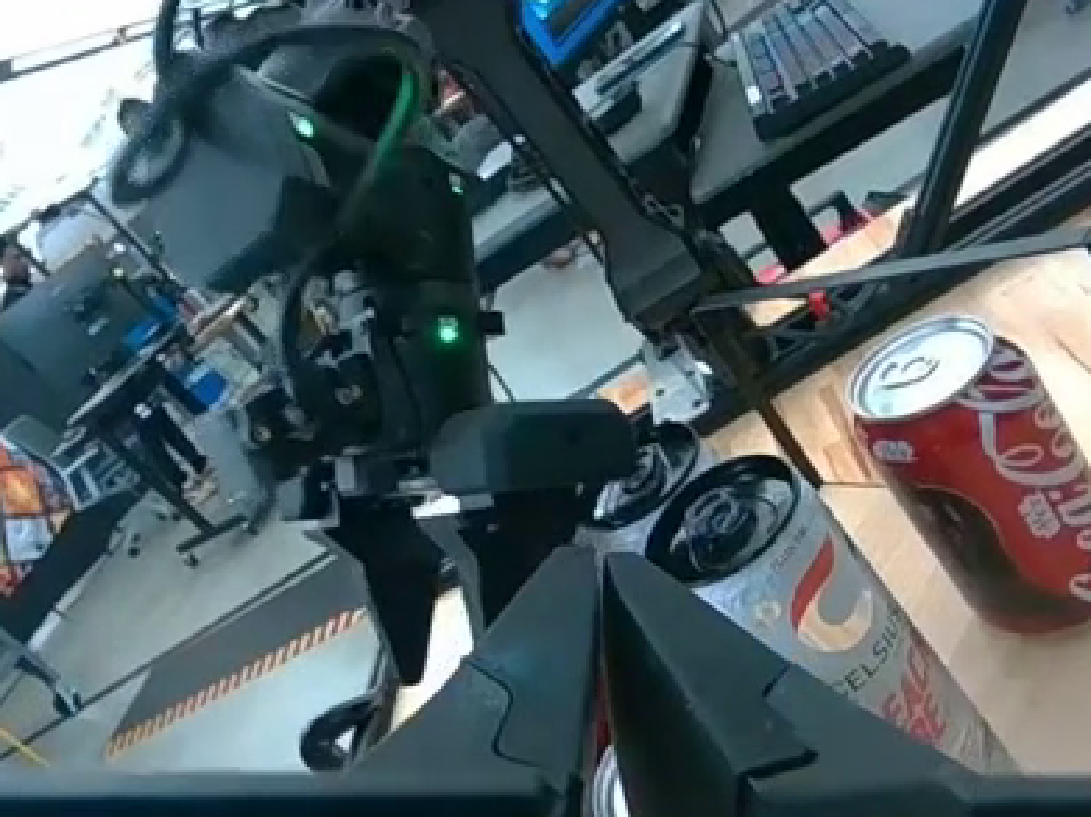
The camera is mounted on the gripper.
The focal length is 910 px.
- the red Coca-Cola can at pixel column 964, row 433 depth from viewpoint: 30.8 cm
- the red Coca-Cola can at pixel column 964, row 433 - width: 6.1 cm
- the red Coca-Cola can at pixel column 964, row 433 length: 13.0 cm
